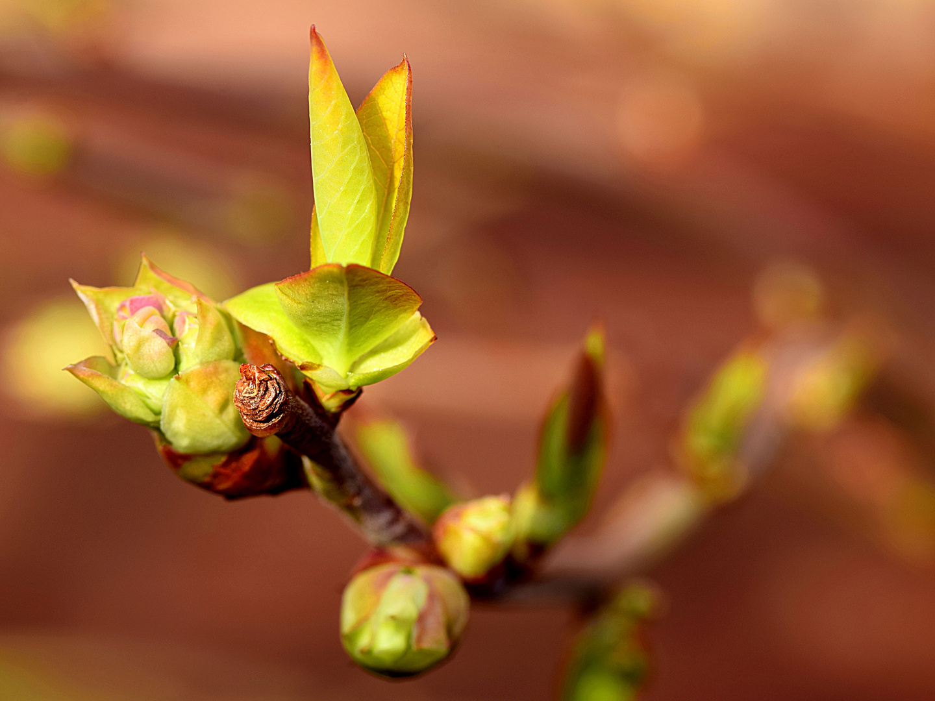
If I drew a straight line from the young green leaf at pixel [339, 165] to the bud cluster at pixel [167, 361], how long would it be? (Unit: mm) Answer in JSON.

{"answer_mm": 22}

Quick check: width of the bud cluster? (Unit: mm) Answer in JSON.

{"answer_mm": 17}

Please work out how wide the reddish brown stem segment is. (Unit: mm) Answer in JSON.

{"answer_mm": 4}

How much does the pair of green leaves at pixel [350, 240] measure along its longest side? (Unit: mm) Answer in JSON.

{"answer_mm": 30}

